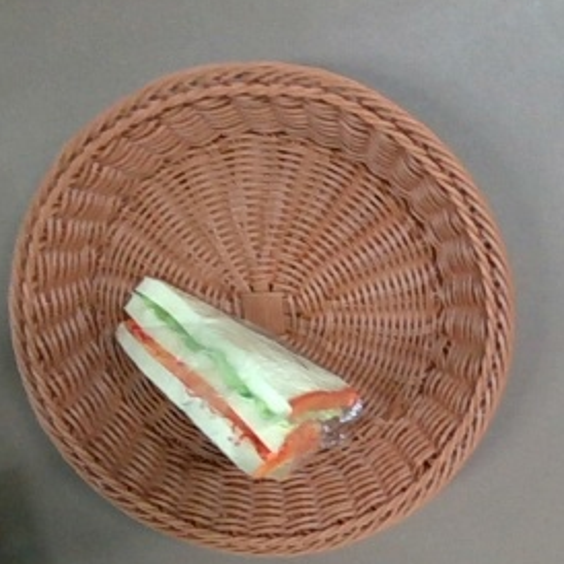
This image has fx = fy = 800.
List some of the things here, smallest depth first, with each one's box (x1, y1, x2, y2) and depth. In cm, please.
1. wrapped sandwich: [117, 278, 360, 478], 41.4 cm
2. brown wicker basket: [10, 64, 515, 554], 48.2 cm

